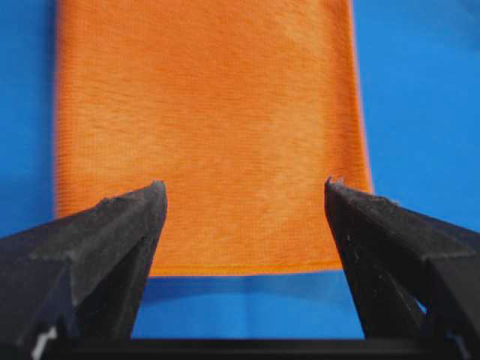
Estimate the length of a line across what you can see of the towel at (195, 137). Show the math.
Real size ≈ 15.5 cm
Endpoints: (56, 137), (362, 137)
Apparent size = 362 - 56 = 306 px
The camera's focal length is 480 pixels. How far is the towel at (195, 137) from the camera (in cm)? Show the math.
Distance = focal length · real size / apparent size = 480 · 15.5 / 306 = 24.3 cm
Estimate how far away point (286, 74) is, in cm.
25.1
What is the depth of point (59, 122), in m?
0.217
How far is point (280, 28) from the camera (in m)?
0.255
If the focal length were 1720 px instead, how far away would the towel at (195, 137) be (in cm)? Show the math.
Distance = focal length · real size / apparent size = 1720 · 15.5 / 306 = 87.1 cm
